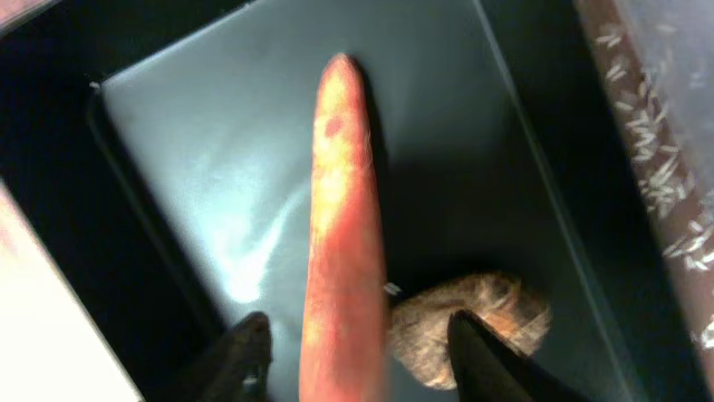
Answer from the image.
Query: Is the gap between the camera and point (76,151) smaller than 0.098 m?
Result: no
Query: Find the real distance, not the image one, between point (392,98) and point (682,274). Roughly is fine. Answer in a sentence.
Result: distance from point (392,98) to point (682,274) is roughly 0.15 m
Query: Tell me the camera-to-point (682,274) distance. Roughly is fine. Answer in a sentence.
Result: The camera is separated from point (682,274) by 0.16 m.
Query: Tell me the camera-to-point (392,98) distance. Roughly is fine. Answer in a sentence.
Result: Point (392,98) lies at roughly 0.15 m from the camera.
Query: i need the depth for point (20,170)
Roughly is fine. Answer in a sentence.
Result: The estimated depth of point (20,170) from the camera is 0.12 m.
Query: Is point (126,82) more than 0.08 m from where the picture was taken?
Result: yes
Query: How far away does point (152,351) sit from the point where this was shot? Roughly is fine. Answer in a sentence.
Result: The distance from the camera to point (152,351) is 0.15 m.
